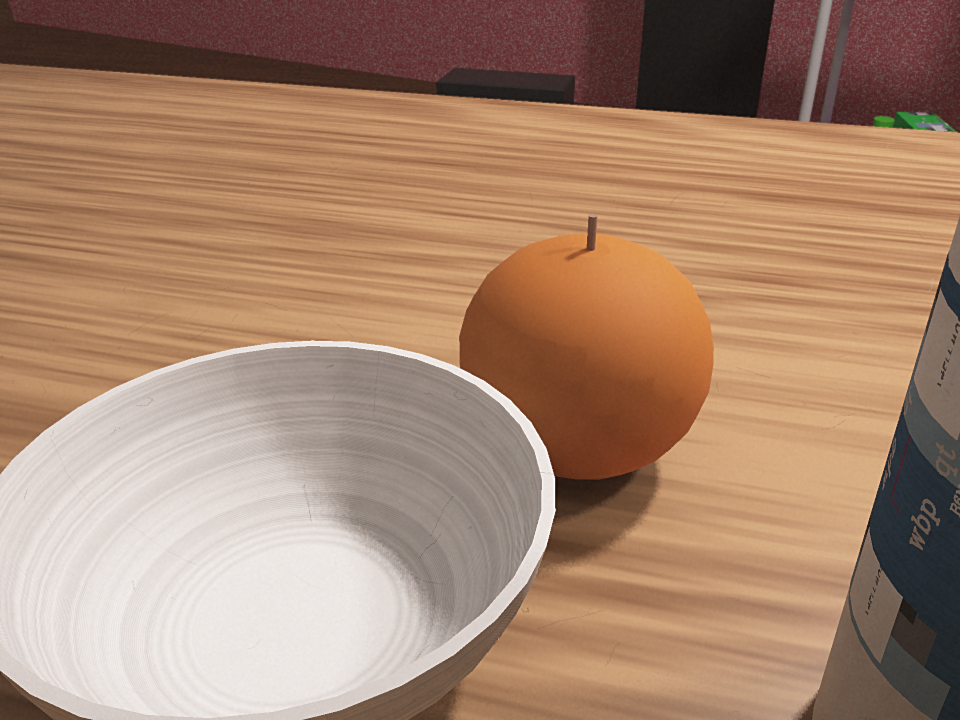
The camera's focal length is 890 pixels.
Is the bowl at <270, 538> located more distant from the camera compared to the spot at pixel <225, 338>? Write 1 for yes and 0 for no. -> 0
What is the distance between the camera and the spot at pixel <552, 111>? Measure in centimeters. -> Around 61.4cm
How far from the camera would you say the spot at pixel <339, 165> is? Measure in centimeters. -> Around 52.3cm
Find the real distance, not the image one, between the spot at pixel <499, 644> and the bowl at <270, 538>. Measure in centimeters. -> Around 7.2cm
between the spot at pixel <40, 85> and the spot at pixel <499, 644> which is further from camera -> The spot at pixel <40, 85>
